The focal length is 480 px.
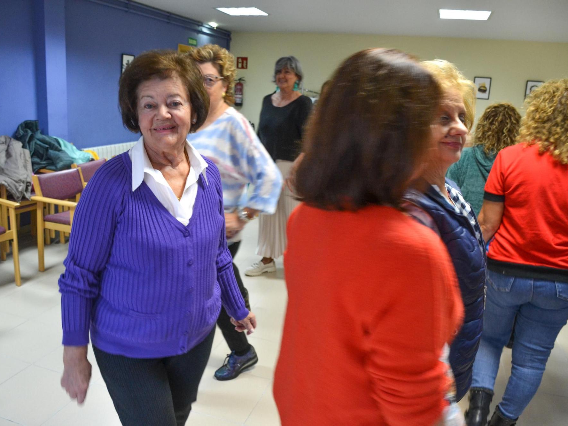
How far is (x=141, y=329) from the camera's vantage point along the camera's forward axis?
1.29 m

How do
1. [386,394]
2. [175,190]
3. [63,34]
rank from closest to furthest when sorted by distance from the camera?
1. [386,394]
2. [175,190]
3. [63,34]

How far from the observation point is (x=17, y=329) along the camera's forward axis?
2.98 meters

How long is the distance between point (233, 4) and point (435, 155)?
5.94 m

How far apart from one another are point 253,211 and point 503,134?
51.4 inches

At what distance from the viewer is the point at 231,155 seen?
86.3 inches

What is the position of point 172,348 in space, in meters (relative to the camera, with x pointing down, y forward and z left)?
(0.38, 1.35, 0.32)

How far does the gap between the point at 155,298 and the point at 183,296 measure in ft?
0.26

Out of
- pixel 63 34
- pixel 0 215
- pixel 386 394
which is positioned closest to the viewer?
pixel 386 394

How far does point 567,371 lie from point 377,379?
2.76m

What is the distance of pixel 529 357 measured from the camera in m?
2.14

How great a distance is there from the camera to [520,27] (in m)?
6.86

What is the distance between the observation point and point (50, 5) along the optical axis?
510 centimetres

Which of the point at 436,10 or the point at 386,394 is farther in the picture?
the point at 436,10

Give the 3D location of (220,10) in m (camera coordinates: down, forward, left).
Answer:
(-2.95, 6.98, 0.93)

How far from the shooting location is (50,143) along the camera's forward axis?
16.2ft

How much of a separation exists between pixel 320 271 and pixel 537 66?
9.07 meters

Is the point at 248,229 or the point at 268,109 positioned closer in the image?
the point at 268,109

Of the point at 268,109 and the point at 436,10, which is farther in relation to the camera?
the point at 436,10

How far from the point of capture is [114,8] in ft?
20.7

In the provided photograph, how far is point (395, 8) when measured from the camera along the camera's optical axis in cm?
598

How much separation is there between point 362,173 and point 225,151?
57.2 inches

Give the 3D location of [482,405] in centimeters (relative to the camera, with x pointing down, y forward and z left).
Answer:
(90, 225, -92)
